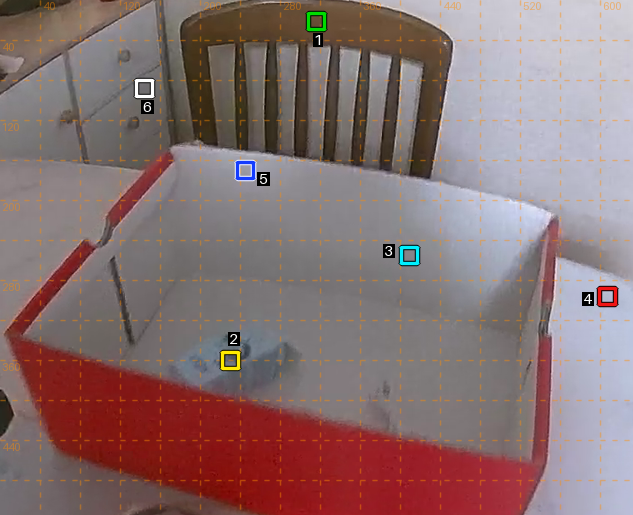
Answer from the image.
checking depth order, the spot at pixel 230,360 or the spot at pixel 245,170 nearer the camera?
The spot at pixel 230,360.

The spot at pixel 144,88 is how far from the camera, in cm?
123.4 centimetres.

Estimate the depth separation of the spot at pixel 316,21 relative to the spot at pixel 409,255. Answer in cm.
61.6 centimetres.

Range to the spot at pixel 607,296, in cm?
53.9 centimetres.

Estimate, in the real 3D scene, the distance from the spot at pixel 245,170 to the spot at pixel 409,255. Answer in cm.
13.2 centimetres.

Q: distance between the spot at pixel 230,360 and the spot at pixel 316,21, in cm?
83.2 centimetres.

